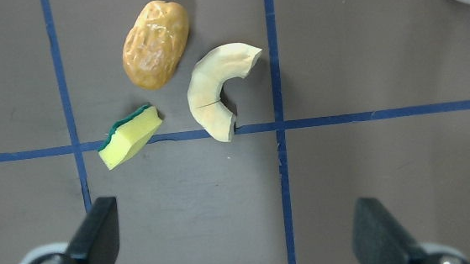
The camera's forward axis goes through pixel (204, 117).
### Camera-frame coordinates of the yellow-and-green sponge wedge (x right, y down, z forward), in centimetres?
(-7.5, 1.5, 40.2)

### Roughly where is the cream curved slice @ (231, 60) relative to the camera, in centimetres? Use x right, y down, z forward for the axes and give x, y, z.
(2.7, -5.7, 38.7)

